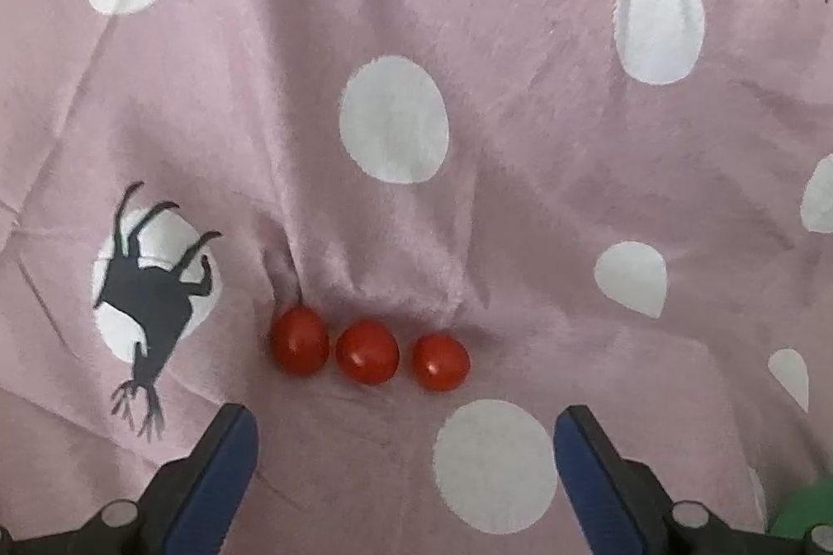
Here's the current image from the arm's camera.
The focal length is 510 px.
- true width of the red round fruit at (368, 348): 3.0 cm.
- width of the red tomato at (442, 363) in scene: 2.8 cm.
